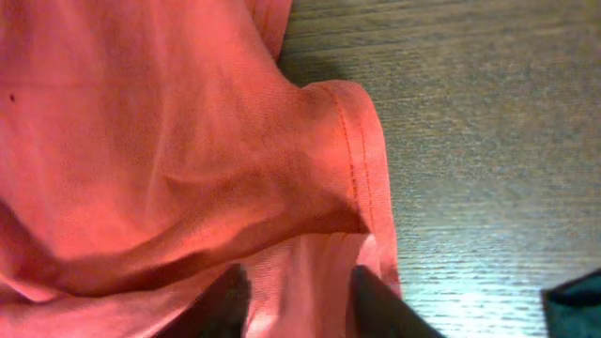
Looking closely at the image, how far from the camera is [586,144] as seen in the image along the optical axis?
0.11 meters

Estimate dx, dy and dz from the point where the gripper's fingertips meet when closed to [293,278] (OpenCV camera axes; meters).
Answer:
(-0.002, 0.010, 0.029)

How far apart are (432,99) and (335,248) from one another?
70 mm

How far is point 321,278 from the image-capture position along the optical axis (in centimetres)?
11.5

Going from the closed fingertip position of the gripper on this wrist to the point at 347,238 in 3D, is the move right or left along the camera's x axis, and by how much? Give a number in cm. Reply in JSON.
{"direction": "right", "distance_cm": 1.9}

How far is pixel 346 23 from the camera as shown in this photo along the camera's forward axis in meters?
0.12

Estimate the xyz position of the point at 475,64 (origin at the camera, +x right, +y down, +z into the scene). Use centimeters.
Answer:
(6.9, -4.0, 11.7)

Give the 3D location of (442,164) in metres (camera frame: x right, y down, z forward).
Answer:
(0.058, -0.001, 0.121)

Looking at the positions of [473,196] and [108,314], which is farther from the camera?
[108,314]

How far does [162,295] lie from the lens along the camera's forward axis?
137 mm

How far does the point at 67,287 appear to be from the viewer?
149 mm

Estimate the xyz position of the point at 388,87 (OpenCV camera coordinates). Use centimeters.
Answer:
(3.6, -3.2, 12.2)

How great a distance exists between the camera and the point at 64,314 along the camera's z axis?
0.14 metres

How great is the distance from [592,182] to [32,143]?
238 mm

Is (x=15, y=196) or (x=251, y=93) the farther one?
(x=15, y=196)

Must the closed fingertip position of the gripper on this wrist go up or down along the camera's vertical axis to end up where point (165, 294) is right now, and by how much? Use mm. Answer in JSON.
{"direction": "down", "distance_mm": 22}

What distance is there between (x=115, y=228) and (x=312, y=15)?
0.13m

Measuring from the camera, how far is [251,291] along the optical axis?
0.13m

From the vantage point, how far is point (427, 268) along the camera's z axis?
0.407ft

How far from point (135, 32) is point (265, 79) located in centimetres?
6.3

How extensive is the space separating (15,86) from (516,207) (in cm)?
22.3

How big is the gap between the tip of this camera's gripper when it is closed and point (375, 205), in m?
0.04

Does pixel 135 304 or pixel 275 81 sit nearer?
pixel 275 81

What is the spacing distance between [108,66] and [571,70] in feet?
0.62

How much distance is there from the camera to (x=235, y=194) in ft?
0.43
